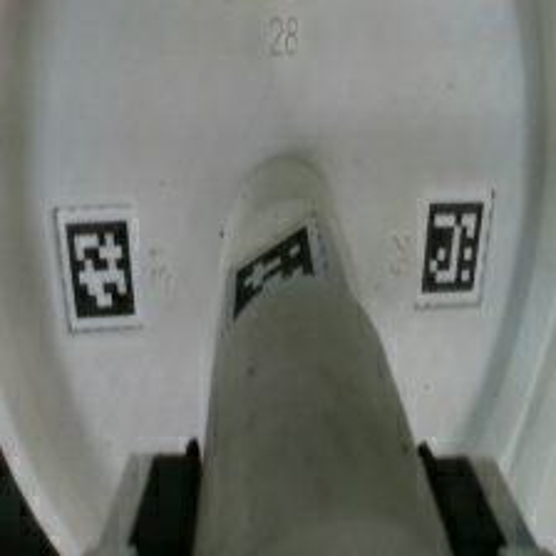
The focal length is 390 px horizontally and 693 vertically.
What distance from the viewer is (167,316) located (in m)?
0.142

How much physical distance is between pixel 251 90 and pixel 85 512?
10.8cm

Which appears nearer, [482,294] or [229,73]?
[229,73]

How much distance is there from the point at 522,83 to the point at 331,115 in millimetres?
65

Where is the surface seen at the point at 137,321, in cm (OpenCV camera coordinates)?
(-5.2, 1.0, 14.1)

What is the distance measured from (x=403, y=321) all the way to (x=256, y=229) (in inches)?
2.89

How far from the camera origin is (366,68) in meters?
0.129

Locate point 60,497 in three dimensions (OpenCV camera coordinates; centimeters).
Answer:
(-8.0, 4.6, 14.2)

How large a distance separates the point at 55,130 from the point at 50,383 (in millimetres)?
51

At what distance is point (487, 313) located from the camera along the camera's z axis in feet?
0.500

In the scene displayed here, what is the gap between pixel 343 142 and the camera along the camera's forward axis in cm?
13.4

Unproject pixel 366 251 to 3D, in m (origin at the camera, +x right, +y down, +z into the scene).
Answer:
(0.031, -0.004, 0.143)

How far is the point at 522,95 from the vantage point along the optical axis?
0.439 ft

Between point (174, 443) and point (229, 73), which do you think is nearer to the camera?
point (229, 73)

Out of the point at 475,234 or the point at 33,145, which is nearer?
the point at 33,145

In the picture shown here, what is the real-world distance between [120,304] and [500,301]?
0.142 meters

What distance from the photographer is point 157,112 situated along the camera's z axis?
126 mm

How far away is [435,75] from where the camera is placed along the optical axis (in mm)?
131

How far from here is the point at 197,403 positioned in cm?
15.0

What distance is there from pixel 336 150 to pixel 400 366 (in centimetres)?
5.7

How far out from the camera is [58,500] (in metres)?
0.142
